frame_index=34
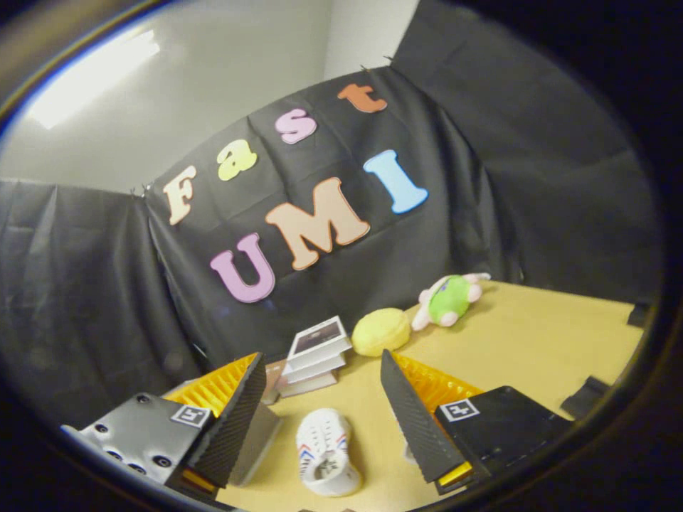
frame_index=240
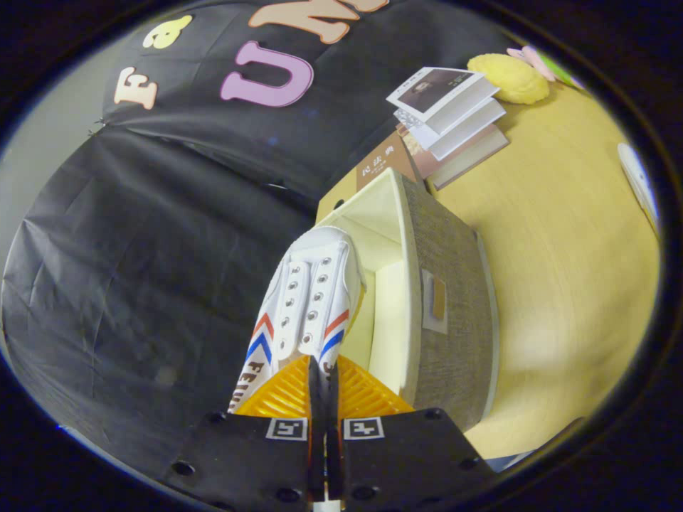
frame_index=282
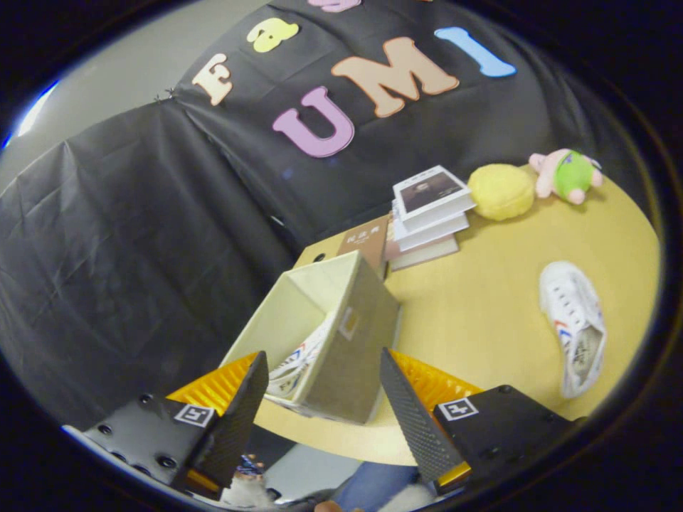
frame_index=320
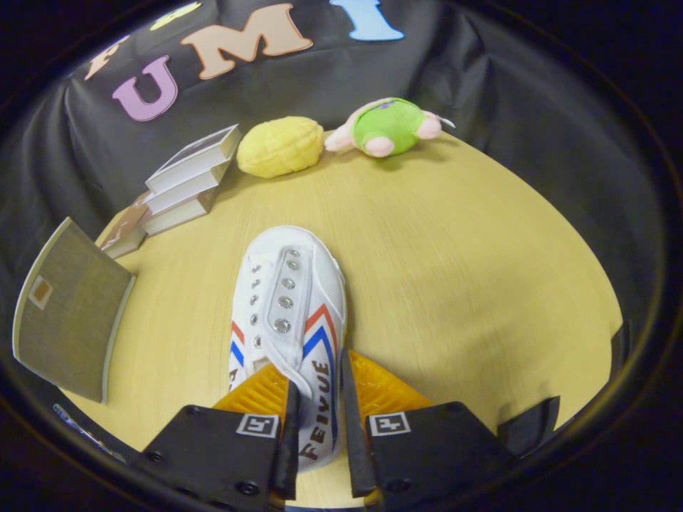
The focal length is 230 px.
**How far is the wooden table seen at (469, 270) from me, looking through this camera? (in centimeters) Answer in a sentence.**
Looking through the camera, the wooden table seen at (469, 270) is about 20.0 cm away.

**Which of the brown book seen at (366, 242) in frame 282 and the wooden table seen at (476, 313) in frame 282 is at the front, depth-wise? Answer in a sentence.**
Of the brown book seen at (366, 242) in frame 282 and the wooden table seen at (476, 313) in frame 282, the shallower in depth is the wooden table.

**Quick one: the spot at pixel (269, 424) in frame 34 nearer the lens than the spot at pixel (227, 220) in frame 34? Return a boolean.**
True

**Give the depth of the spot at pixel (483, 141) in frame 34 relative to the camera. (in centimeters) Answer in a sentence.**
The distance from the camera to the spot at pixel (483, 141) in frame 34 comes out to 77.1 cm.

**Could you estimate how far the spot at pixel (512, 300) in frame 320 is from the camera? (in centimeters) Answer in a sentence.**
The estimated depth of the spot at pixel (512, 300) in frame 320 from the camera is 16.7 cm.

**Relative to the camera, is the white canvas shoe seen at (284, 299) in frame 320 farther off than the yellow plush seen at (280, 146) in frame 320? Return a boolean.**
False

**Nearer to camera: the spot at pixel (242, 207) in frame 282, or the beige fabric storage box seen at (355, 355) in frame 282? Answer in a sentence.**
Comparing the spot at pixel (242, 207) in frame 282 with the beige fabric storage box seen at (355, 355) in frame 282, the nearer to the camera is the beige fabric storage box seen at (355, 355) in frame 282.

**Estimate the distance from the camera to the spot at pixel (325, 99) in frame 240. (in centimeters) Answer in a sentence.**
From the lens, the spot at pixel (325, 99) in frame 240 is about 66.2 cm away.

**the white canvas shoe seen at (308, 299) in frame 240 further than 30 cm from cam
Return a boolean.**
False

